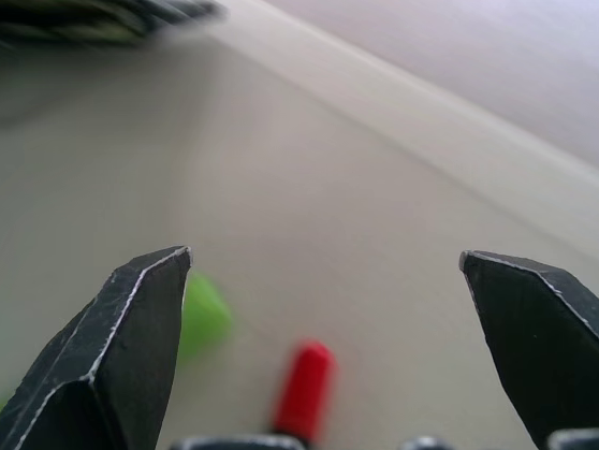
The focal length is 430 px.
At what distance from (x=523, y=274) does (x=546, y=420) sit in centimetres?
2.5

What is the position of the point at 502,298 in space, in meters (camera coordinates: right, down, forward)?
(0.041, 0.015, 0.085)

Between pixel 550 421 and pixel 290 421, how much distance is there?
0.301 feet

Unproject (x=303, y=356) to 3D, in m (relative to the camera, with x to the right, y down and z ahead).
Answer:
(0.001, 0.048, 0.155)

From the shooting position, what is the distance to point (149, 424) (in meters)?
0.07

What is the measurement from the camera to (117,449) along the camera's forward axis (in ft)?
0.20

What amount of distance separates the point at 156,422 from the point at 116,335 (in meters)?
0.02

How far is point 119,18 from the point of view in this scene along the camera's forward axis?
0.687ft

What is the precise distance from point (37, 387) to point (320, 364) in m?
0.11

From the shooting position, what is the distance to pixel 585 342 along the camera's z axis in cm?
6.3

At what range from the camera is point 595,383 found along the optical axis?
0.203ft

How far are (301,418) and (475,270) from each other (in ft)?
0.27

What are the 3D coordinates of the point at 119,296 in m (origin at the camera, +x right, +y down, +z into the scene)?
(-0.029, 0.012, 0.068)

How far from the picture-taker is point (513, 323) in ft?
0.27

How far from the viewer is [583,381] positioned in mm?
64

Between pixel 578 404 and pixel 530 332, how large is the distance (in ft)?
0.04

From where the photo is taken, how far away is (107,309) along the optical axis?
65 mm

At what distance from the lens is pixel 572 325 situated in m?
0.07
